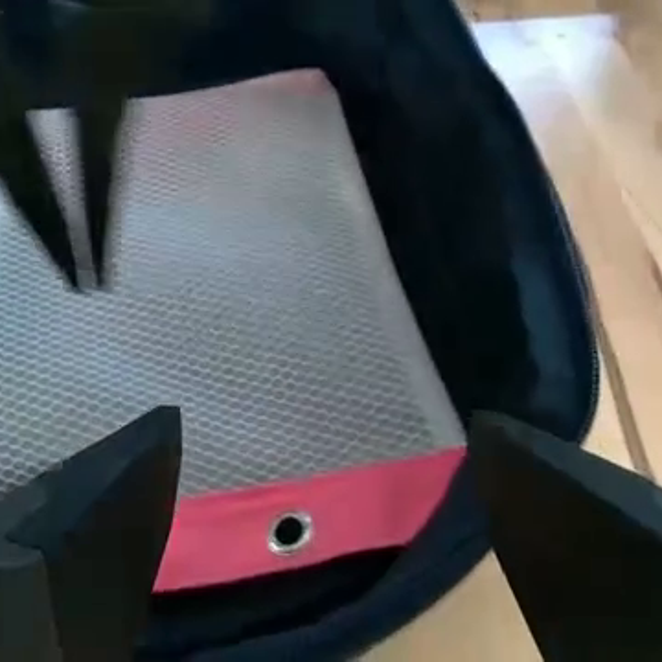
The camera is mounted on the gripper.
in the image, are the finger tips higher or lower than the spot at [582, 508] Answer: Higher.
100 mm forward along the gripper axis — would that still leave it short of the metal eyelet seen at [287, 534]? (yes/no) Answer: No.
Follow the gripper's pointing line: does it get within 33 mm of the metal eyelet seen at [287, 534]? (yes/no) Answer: No.
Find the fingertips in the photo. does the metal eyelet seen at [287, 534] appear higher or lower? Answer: Lower.
